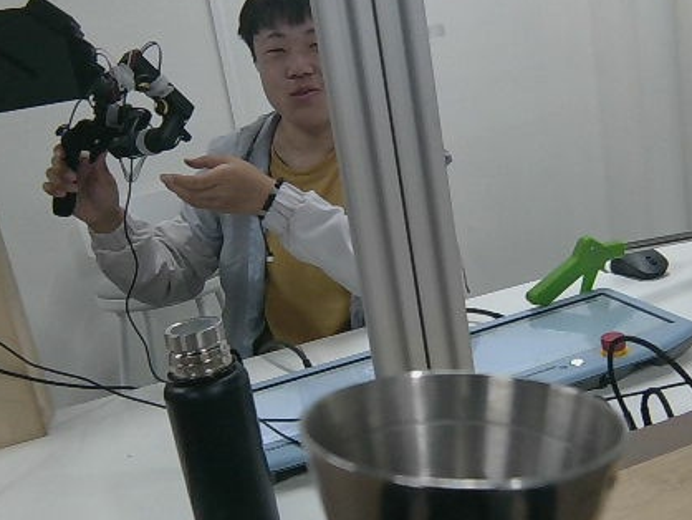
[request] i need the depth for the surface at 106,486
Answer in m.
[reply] 0.887
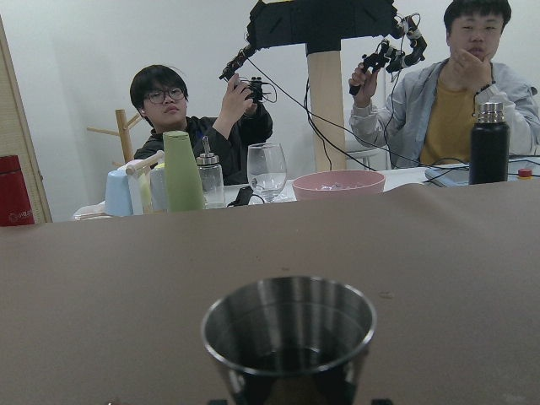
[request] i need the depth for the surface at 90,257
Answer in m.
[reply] 0.505
